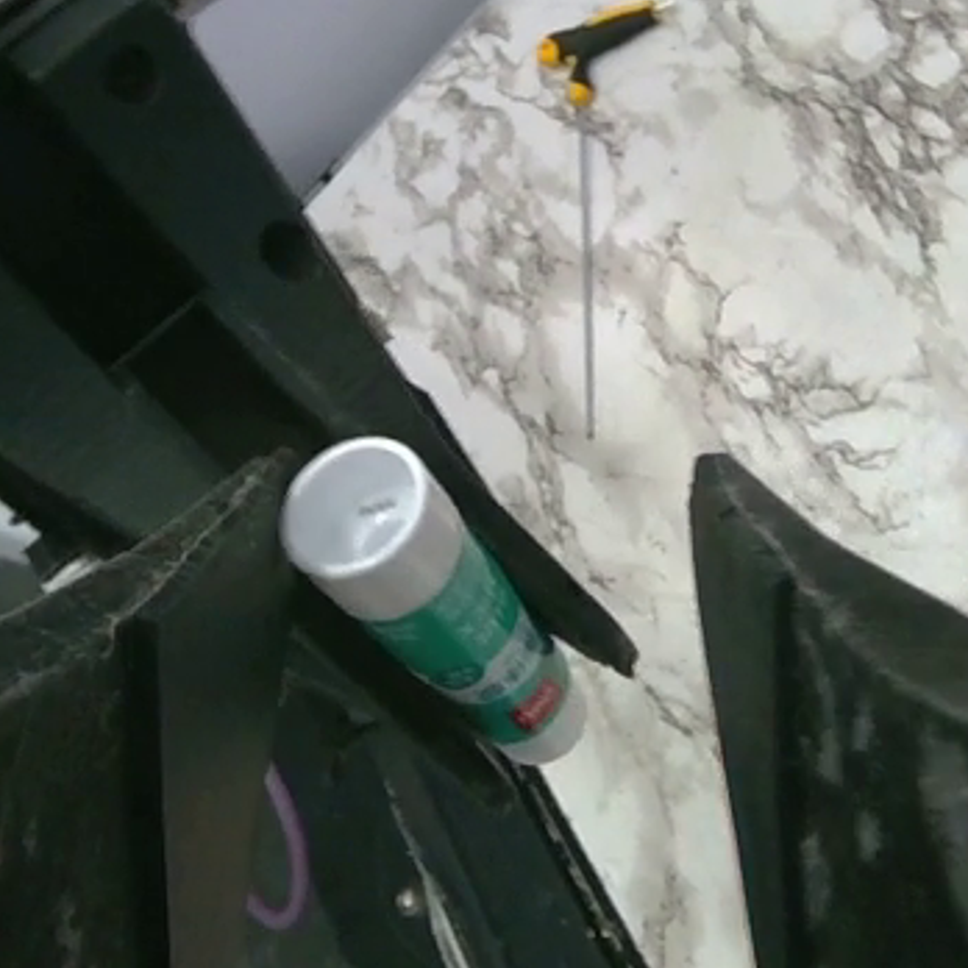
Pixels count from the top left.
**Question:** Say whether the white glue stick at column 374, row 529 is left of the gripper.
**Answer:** yes

